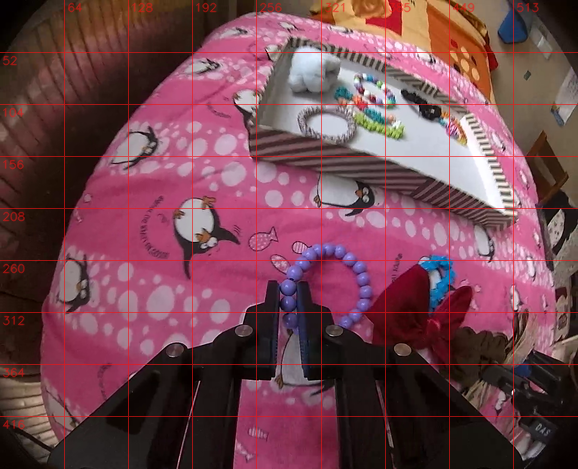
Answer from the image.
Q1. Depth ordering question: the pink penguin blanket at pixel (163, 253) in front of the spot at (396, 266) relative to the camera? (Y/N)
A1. Y

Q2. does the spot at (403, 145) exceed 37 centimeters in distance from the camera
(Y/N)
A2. N

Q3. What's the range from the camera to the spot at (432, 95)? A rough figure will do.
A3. around 25 centimeters

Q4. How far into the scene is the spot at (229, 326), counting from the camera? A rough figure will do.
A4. around 13 centimeters

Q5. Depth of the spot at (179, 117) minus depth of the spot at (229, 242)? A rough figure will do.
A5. around 3 centimeters

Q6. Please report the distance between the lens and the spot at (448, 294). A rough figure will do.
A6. around 15 centimeters

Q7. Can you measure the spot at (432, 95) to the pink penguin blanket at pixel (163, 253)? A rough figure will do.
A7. around 42 centimeters

